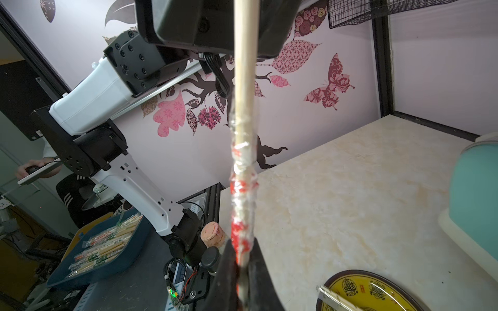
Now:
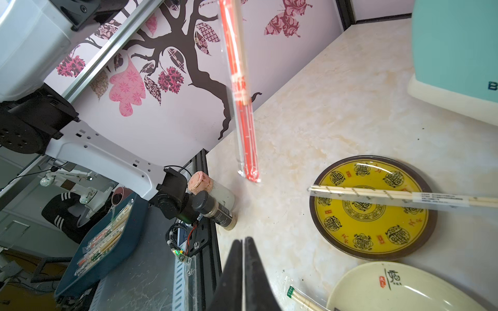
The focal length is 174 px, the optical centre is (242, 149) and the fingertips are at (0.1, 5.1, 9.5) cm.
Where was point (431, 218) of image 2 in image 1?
out of view
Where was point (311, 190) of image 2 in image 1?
[321, 291]
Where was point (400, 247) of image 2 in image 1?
out of view
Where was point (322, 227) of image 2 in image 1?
out of view
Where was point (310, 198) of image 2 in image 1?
[318, 300]
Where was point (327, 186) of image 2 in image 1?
[338, 295]
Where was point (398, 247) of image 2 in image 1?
out of view
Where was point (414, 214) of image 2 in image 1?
out of view
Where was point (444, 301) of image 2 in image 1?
out of view
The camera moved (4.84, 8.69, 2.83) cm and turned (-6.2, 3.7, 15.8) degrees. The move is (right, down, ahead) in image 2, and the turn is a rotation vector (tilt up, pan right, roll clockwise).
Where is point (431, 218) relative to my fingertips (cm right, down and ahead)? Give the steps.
Same point in image 1: out of view, so can't triangulate
Depth ≈ 20.3 cm
Right of the camera ≈ 22.0 cm
Down from the camera ≈ 7.6 cm
Offset = (right, down, depth) − fingertips = (22.0, 7.6, 20.3) − (0.1, 5.1, 9.5) = (21.9, 2.5, 10.8) cm
Would the fingertips close on that exact spot? no
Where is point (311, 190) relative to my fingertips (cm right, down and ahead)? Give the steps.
Same point in image 1: (321, 291)
Lens distortion: small, but non-square pixels can throw off triangulation
Depth ≈ 30.4 cm
Right of the camera ≈ 12.0 cm
Down from the camera ≈ 6.7 cm
Offset = (right, down, depth) − fingertips = (12.0, 6.7, 30.4) − (0.1, 5.1, 9.5) = (11.9, 1.6, 20.9) cm
Would the fingertips close on that exact spot? no
